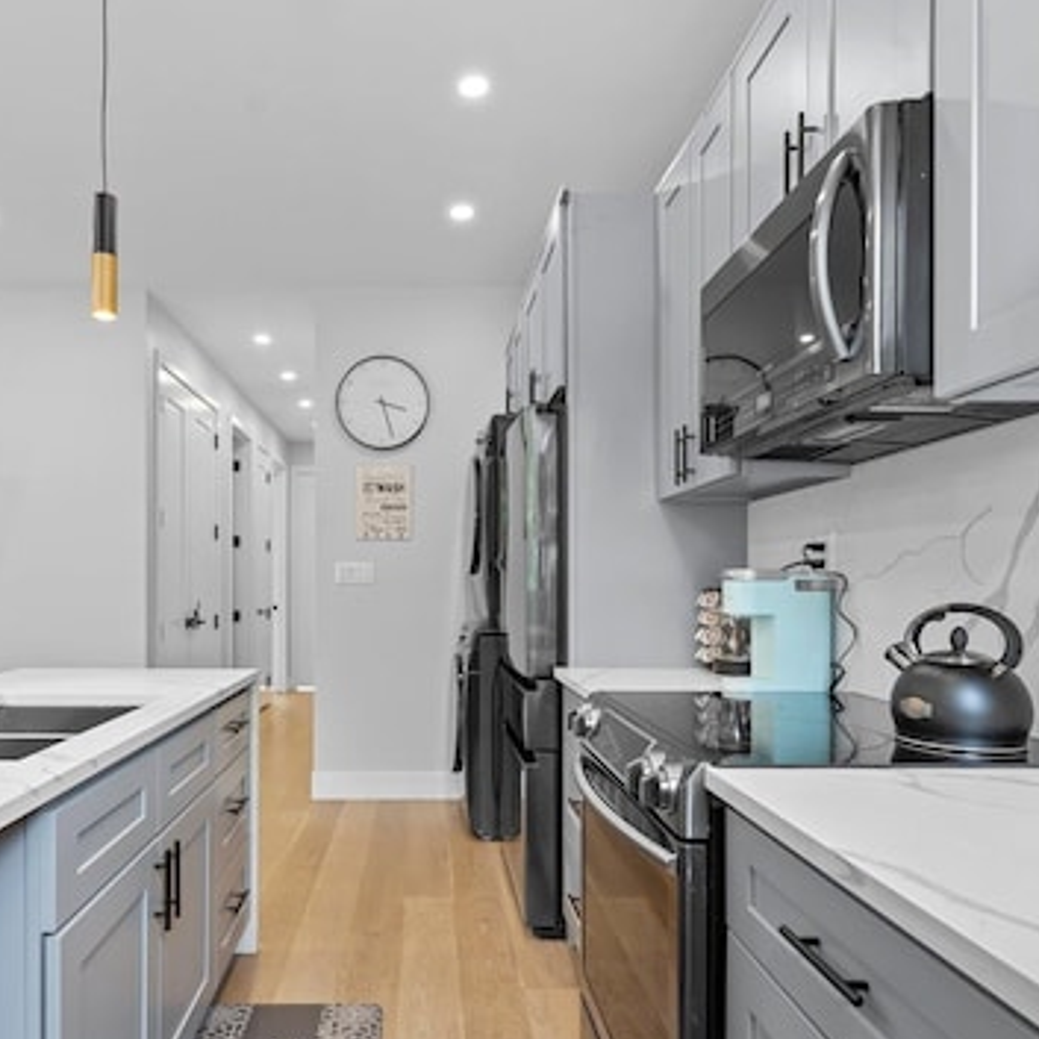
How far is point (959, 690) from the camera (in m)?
1.288
